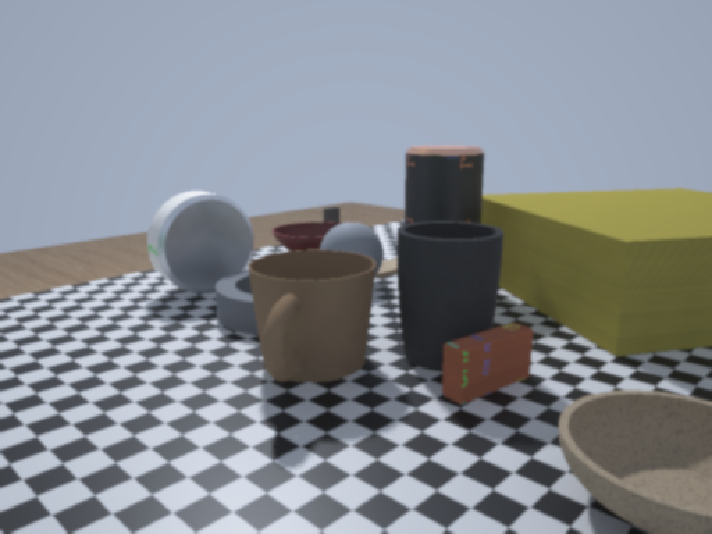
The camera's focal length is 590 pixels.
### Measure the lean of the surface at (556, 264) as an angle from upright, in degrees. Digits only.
0

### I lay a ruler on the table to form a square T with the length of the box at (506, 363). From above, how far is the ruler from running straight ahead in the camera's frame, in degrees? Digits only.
37

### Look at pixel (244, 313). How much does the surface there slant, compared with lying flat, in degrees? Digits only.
90

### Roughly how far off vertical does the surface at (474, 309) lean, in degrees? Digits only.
4

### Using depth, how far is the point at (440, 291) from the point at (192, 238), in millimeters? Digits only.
238

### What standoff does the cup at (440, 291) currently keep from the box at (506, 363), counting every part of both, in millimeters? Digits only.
10

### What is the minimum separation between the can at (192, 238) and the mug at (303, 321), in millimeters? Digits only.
133

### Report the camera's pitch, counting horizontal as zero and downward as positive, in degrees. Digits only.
14

